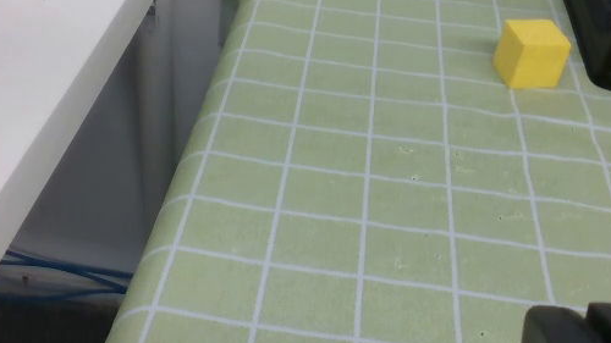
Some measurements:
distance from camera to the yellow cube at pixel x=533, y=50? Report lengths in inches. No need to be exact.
About 21 in.
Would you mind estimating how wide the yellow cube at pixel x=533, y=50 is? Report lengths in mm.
About 53 mm.
